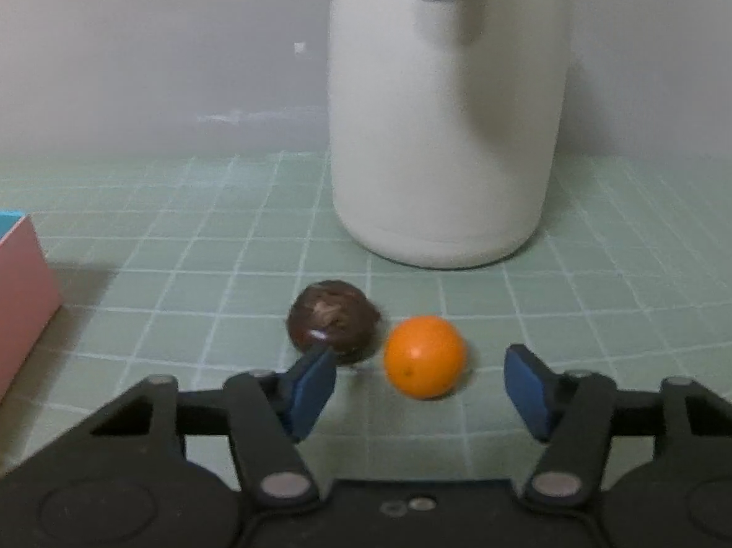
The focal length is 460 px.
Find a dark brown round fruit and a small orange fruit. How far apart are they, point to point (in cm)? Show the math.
Dark brown round fruit: at (333, 313), depth ~ 18.2 cm
Small orange fruit: at (426, 349), depth ~ 16.3 cm
Offset across the image ~ 3.9 cm
Depth offset = 18.2 - 16.3 = 1.9 cm
Total distance = sqrt(offset across the image**2 + depth offset**2) = sqrt(3.9**2 + 1.9**2) = 4.3 cm
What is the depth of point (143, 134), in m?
0.39
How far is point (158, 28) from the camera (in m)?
0.33
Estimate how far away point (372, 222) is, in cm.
23.9
